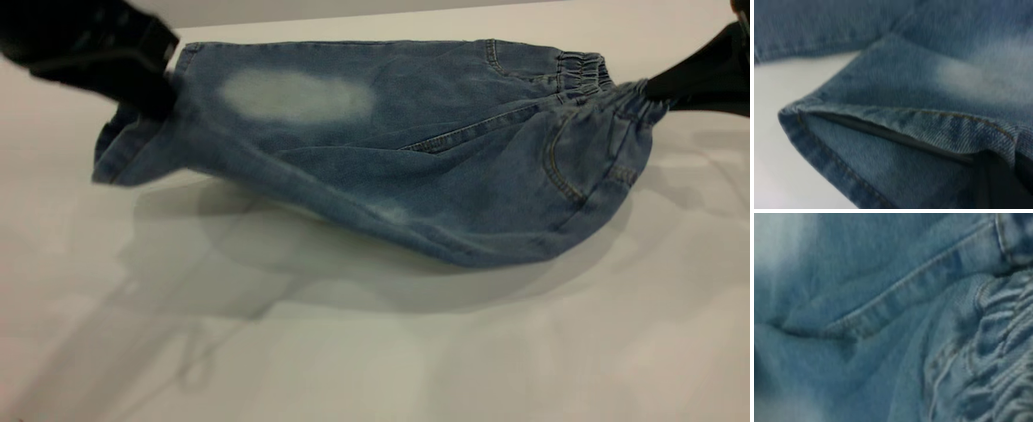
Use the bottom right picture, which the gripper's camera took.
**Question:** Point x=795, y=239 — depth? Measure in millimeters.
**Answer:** 362 mm

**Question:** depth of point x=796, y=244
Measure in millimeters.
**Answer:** 361 mm

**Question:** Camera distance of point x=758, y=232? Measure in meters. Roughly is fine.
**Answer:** 0.41 m

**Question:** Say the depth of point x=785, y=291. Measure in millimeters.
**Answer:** 375 mm

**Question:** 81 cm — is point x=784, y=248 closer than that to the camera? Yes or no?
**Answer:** yes

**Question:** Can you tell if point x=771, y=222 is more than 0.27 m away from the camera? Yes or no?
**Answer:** yes

